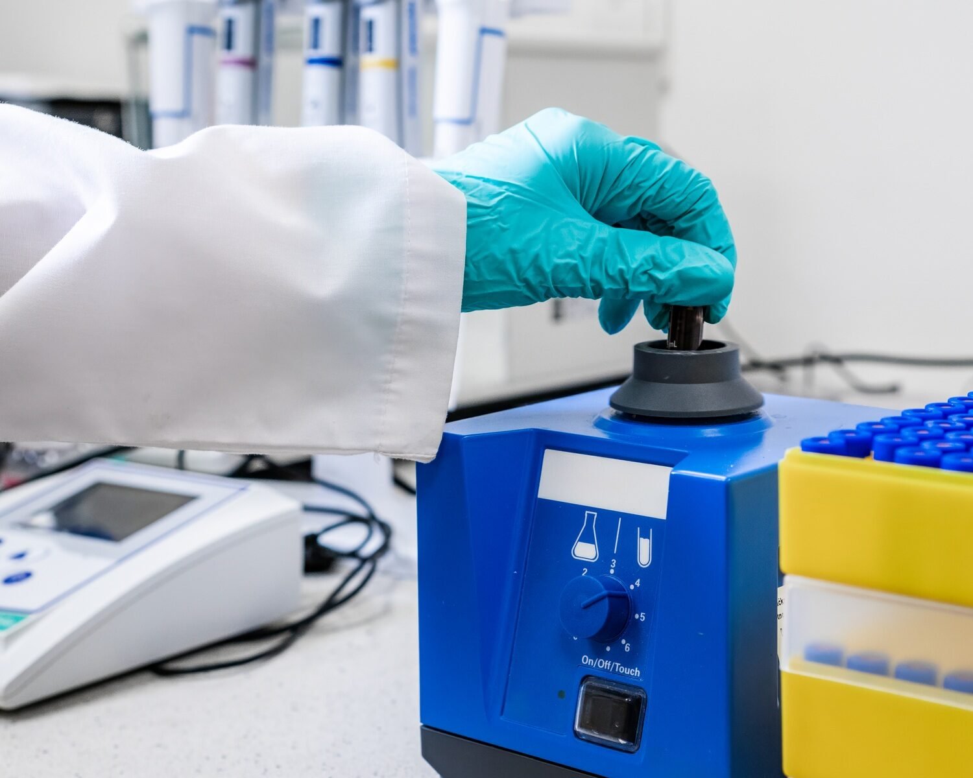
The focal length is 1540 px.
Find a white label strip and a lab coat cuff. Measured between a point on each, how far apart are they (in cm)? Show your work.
White label strip: at (605, 483), depth ≈ 67.6 cm
Lab coat cuff: at (426, 316), depth ≈ 71.1 cm
Offset across the image ≈ 11.0 cm
Depth offset = 71.1 − 67.6 = 3.5 cm
Total distance = √(offset across the image² + depth offset²) = √(11.0² + 3.5²) = 11.5 cm
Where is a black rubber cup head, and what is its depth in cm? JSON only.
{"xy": [687, 383], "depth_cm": 71.5}
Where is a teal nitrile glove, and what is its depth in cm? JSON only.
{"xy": [591, 222], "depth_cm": 73.9}
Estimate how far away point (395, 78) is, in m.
1.067
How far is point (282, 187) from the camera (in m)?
0.710
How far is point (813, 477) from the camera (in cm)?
56.9
